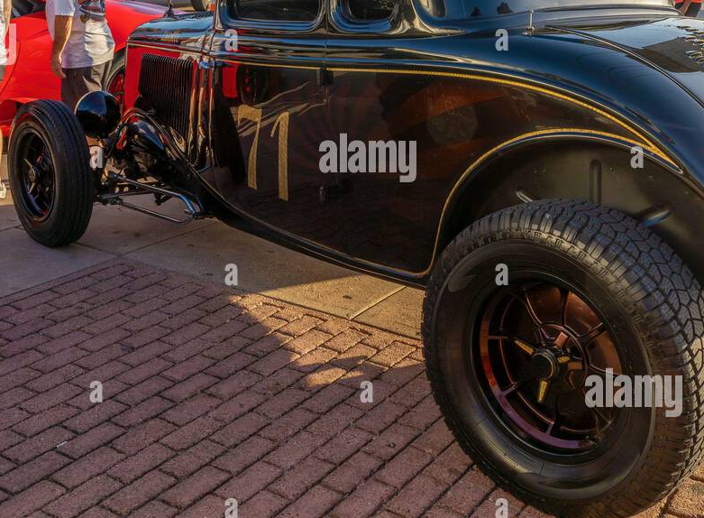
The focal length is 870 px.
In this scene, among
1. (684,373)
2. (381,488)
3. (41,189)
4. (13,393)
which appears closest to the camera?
(684,373)

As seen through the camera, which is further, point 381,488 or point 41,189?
point 41,189

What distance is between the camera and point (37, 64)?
23.7ft

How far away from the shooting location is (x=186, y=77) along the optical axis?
476cm

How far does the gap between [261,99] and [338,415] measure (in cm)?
156

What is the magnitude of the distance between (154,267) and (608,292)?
3220mm

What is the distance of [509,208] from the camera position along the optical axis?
2.89 m

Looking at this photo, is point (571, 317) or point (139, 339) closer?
point (571, 317)

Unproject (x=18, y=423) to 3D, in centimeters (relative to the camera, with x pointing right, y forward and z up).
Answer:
(-131, 349, -64)

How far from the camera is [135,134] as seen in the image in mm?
5146

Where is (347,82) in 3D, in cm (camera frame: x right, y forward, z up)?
(-2, 366, 75)

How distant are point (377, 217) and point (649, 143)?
130 cm

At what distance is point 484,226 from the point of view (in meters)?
2.90

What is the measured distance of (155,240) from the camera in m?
5.64

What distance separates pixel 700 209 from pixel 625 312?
470 millimetres

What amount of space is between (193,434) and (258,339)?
88 centimetres

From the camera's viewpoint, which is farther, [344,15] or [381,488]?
[344,15]

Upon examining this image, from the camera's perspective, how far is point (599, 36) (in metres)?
3.23

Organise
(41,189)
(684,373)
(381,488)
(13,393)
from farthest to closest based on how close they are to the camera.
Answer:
(41,189) → (13,393) → (381,488) → (684,373)

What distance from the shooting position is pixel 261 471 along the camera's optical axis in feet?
10.5

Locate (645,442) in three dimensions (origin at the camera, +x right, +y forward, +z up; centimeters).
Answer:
(87, 261, -54)

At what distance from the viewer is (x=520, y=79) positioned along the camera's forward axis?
304 centimetres

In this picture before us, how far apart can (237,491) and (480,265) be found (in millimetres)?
1150
